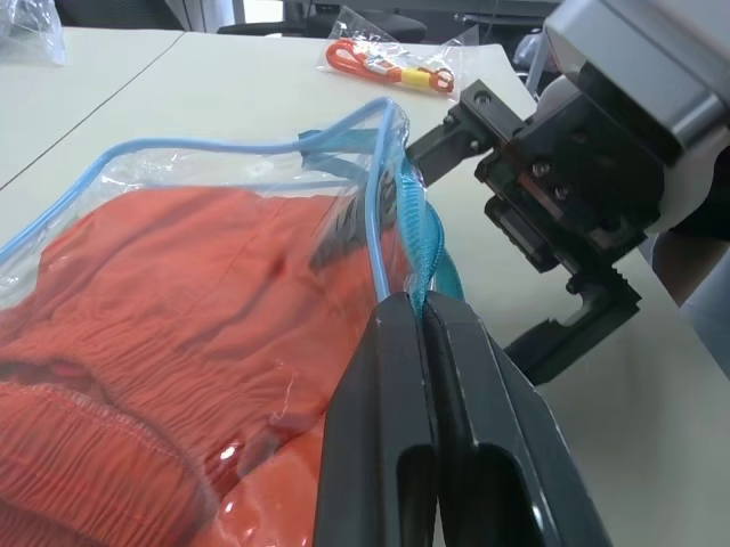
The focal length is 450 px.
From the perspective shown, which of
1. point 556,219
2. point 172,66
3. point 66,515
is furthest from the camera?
point 172,66

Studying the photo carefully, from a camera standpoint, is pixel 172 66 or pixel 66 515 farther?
pixel 172 66

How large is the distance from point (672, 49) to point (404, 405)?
99 millimetres

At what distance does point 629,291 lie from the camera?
152 millimetres

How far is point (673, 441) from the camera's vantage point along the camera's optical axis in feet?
0.61

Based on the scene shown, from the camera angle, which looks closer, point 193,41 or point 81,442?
point 81,442

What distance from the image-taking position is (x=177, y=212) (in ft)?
0.65

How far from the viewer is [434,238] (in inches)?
4.20

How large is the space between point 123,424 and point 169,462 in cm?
1.7

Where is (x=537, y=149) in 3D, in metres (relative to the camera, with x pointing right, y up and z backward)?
(0.054, 0.039, -0.139)

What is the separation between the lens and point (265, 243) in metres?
0.18

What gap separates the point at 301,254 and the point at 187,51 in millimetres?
498

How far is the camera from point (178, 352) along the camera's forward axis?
13.8 cm

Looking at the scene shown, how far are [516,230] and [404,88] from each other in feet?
1.18

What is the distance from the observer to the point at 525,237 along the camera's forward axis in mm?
170

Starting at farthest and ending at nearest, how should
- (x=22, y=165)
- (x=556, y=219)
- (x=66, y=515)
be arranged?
1. (x=22, y=165)
2. (x=556, y=219)
3. (x=66, y=515)

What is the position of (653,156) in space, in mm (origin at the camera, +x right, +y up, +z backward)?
(79, 33, -122)

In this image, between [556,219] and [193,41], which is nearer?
[556,219]

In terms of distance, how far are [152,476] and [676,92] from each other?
15.4 centimetres

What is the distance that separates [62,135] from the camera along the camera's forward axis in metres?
0.37

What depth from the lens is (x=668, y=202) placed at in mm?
132

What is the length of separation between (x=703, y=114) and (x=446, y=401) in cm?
9.0

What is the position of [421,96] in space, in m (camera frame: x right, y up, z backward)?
(0.059, 0.186, -0.464)
